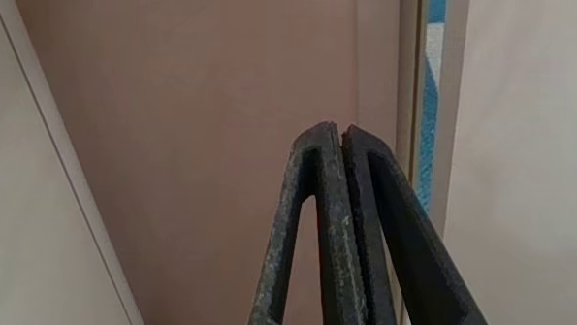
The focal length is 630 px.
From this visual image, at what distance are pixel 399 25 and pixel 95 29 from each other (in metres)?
0.273

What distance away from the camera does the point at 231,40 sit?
0.576 metres

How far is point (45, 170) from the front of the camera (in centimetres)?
49.3

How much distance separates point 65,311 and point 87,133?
0.657 feet

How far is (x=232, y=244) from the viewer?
0.748 meters

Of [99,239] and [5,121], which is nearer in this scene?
[5,121]

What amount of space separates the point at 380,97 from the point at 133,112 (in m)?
0.244

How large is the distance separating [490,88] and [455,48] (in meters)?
0.042

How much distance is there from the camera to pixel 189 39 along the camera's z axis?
0.573 meters

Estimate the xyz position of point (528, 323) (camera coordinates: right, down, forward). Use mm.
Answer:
(240, 161, 629)

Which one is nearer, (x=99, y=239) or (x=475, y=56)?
(x=475, y=56)

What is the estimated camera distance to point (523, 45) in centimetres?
42.8

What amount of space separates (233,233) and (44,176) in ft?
0.940

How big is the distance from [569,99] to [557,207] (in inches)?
4.33

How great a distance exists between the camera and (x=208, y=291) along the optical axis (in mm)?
801

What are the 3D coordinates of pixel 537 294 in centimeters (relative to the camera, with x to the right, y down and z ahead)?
(23.7, 12.6, 60.0)

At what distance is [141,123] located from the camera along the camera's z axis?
0.631 m

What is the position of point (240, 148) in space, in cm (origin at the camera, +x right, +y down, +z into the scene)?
(-5.1, -1.4, 65.6)

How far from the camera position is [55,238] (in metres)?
0.502

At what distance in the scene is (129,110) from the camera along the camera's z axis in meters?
0.620
